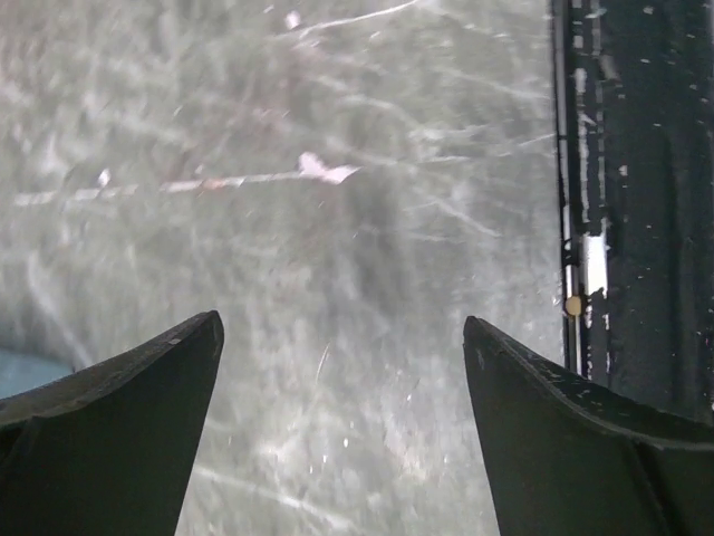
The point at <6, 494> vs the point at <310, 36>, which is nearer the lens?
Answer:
point at <6, 494>
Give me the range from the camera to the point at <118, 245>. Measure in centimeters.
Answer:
28.7
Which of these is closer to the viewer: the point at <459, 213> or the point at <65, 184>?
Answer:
point at <459, 213>
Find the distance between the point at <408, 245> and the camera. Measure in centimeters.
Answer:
25.8
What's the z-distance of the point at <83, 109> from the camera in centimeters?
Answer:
28.8
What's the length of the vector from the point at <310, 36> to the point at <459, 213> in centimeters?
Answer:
12.6
